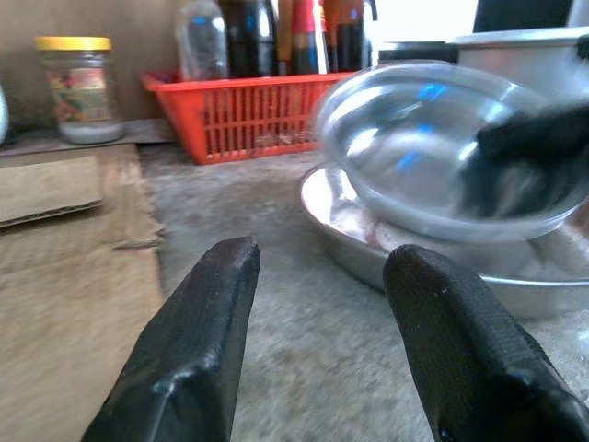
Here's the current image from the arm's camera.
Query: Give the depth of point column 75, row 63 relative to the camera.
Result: Depth: 42 centimeters.
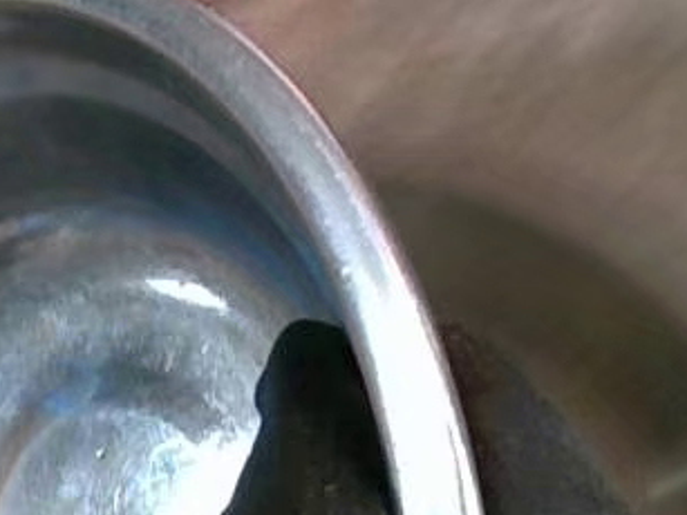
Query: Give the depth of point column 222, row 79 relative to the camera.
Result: Depth: 8 centimeters.
